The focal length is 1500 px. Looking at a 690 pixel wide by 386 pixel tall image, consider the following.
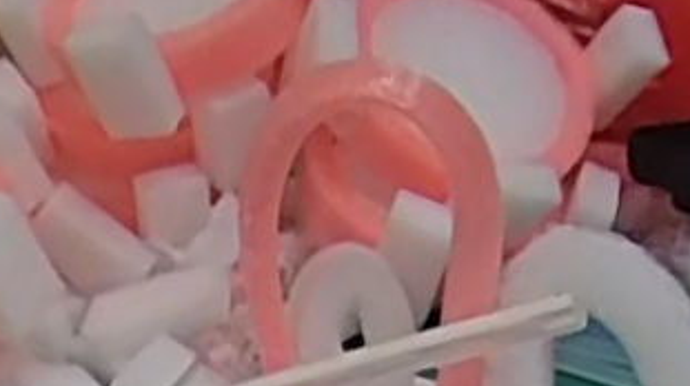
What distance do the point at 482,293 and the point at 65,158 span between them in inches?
7.08

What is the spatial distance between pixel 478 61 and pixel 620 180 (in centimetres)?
7.2

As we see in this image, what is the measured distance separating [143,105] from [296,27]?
0.066 meters

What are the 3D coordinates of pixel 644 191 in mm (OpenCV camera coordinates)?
(115, 0, 574)

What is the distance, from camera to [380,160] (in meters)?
0.531

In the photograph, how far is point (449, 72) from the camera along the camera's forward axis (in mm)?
552

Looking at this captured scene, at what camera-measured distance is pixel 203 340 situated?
1.685ft

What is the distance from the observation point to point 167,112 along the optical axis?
0.519m

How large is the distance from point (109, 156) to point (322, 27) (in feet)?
0.331

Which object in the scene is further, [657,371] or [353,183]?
[353,183]

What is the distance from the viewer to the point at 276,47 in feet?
1.796

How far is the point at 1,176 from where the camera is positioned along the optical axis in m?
0.525

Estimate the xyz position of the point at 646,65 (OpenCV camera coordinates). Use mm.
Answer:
(112, -47, 555)

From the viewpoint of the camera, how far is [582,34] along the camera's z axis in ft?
1.979

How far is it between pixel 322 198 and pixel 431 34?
0.073 m

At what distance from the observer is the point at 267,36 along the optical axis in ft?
1.794

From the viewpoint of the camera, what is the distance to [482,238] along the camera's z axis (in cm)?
46.1

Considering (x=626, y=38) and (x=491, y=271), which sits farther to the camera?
(x=626, y=38)

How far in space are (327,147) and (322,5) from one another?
57mm

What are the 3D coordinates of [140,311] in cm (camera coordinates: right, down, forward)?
(-7.1, 4.1, 52.6)
